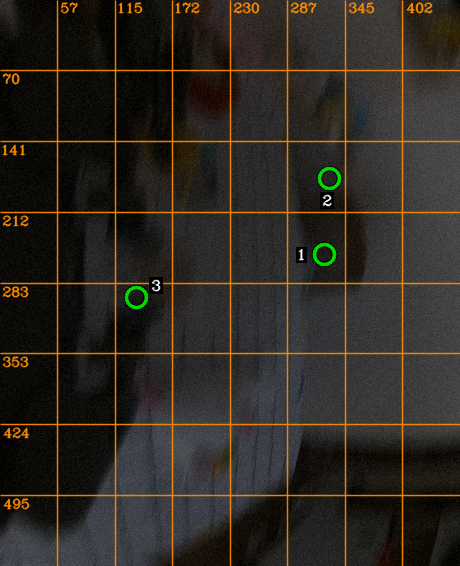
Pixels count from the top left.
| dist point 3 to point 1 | 109.7 cm. |
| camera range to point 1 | 109.9 cm. |
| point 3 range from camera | 13.5 cm. |
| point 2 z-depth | 116.3 cm. |
